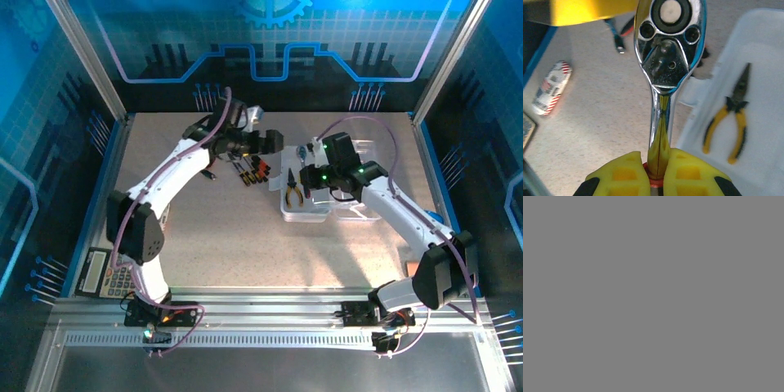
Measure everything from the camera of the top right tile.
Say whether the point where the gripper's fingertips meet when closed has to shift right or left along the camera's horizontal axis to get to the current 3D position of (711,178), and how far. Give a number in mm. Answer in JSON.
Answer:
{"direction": "right", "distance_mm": 21}

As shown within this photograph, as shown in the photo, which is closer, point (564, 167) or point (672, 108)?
point (672, 108)

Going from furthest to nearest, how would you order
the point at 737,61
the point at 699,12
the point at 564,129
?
1. the point at 564,129
2. the point at 737,61
3. the point at 699,12

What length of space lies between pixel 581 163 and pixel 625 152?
11.9cm

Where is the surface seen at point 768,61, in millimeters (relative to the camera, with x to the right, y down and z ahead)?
(184, -61, 253)

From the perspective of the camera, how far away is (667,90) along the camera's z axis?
7.0 centimetres

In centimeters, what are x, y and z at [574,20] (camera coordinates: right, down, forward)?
(-5.4, -5.5, 10.9)

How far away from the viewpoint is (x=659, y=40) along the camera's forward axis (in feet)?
0.221

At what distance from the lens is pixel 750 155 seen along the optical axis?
0.230m

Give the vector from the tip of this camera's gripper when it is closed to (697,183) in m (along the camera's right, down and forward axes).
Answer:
(0.014, -0.004, -0.035)

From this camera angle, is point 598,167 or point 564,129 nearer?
point 598,167

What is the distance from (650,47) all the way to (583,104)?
0.384 m

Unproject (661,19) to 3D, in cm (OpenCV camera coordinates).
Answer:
(0.3, -3.3, 6.6)

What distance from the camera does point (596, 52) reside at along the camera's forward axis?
0.439 metres

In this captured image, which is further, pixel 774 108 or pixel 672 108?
pixel 774 108

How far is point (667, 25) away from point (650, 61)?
0.016 metres

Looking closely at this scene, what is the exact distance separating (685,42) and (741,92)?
0.221 metres

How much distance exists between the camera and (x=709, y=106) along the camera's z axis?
0.849 ft

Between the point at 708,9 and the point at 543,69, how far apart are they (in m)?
0.528

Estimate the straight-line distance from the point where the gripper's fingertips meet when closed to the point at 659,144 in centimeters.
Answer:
2.3

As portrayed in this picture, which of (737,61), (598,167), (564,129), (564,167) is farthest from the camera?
(564,129)

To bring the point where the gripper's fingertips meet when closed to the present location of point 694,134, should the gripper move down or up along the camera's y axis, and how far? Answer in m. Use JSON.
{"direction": "down", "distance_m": 0.022}

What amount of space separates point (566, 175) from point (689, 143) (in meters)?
0.304

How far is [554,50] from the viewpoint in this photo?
0.533 m

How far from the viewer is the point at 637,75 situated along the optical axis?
1.180 feet

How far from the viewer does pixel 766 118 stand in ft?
0.769

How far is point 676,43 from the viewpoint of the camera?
6.7cm
